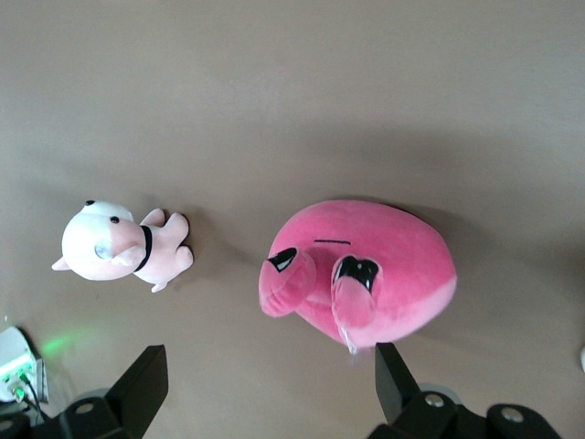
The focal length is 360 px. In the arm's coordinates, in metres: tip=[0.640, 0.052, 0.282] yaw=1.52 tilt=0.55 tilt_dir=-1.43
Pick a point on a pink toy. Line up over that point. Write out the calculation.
Pink toy: at (366, 274)
Spot straight below the gripper: (354, 276)
Error right in the image ≈ 0.005 m
Error up in the image ≈ -0.001 m
Image right, in the arm's axes = (cos(yaw), sin(yaw)) = (cos(1.52), sin(1.52)) = (0.051, 0.999)
Image up, in the arm's axes = (-sin(yaw), cos(yaw)) = (-0.999, 0.051)
Move = error right × image right + error up × image up = 0.005 × (0.051, 0.999) + (-0.001) × (-0.999, 0.051) = (0.001, 0.005) m
Target = tip + move = (0.640, 0.052) + (0.001, 0.005) = (0.641, 0.057) m
Length of the move = √(0.001² + 0.005²) = 0.005 m
Lined up before the move (within 0.02 m)? 0.005 < 0.02, so yes
